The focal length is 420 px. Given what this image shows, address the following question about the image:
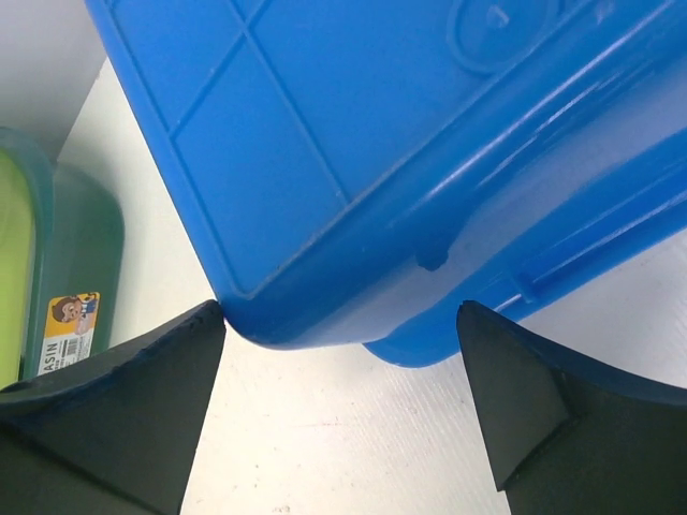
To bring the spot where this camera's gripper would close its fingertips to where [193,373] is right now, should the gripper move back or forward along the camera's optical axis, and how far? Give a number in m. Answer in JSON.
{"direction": "back", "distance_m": 0.030}

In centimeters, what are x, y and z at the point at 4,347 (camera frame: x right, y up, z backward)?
(-27.4, -7.0, -33.2)

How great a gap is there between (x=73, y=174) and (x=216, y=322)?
370 mm

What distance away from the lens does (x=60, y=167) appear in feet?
1.318

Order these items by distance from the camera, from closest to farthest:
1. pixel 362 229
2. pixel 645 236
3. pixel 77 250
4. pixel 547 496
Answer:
pixel 547 496
pixel 362 229
pixel 645 236
pixel 77 250

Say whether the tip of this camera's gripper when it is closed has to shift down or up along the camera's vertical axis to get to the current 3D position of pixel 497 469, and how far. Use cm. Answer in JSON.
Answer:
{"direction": "down", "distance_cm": 4.0}

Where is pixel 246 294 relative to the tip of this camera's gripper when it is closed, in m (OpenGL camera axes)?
(-0.030, 0.007, 0.015)

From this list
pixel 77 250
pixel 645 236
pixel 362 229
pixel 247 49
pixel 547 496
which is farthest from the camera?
pixel 77 250

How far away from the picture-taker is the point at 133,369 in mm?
87

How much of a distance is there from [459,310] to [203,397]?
9.1cm

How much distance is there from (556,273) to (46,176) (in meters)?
0.399

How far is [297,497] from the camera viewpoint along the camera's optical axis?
302mm

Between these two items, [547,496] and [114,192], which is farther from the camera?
[114,192]

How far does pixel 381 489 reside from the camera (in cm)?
26.0

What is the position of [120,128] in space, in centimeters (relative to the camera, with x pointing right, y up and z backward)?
(-23.0, 13.5, -42.3)

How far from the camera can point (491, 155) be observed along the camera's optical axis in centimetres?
9.4

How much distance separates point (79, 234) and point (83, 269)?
35mm

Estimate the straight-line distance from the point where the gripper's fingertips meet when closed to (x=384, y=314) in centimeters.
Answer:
1.8

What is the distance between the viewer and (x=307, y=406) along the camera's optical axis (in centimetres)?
29.3

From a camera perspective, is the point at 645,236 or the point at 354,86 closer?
the point at 354,86

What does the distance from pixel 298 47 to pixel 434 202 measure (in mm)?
63

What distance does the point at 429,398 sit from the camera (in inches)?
9.38

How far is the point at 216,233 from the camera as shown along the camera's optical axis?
14.4 cm

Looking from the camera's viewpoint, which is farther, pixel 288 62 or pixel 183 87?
pixel 183 87

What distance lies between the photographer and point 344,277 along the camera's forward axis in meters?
0.118

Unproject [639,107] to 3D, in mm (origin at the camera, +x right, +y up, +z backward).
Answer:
(69, 36, -97)

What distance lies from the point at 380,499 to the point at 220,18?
270 mm
